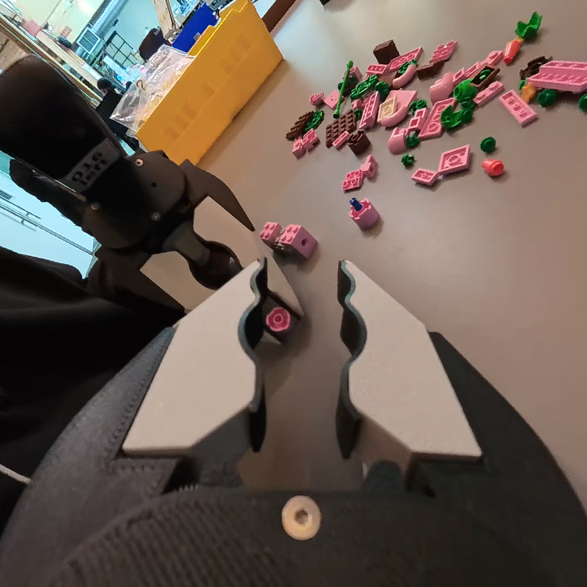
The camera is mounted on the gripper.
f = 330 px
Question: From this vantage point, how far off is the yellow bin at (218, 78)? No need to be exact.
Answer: ~54 cm

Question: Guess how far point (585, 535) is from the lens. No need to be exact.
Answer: ~5 cm

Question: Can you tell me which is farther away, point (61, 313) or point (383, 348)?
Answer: Point (61, 313)

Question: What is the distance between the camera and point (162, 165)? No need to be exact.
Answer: ~22 cm

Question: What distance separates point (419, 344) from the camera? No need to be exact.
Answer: ~9 cm

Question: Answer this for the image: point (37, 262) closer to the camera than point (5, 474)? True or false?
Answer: False

